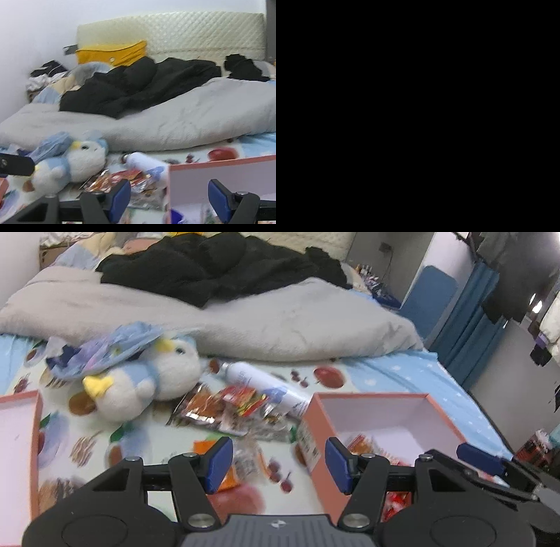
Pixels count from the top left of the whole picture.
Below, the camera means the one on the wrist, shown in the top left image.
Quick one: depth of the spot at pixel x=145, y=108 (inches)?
Its depth is about 33.4 inches.
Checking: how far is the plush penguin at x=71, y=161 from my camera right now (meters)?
It's 0.545 meters away.
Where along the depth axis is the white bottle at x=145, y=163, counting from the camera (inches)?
Depth: 21.7 inches.
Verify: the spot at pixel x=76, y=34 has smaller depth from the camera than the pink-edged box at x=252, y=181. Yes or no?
no
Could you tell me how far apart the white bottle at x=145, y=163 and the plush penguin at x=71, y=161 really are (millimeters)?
Just about 201 millimeters.
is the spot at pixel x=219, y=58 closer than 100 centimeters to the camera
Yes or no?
no
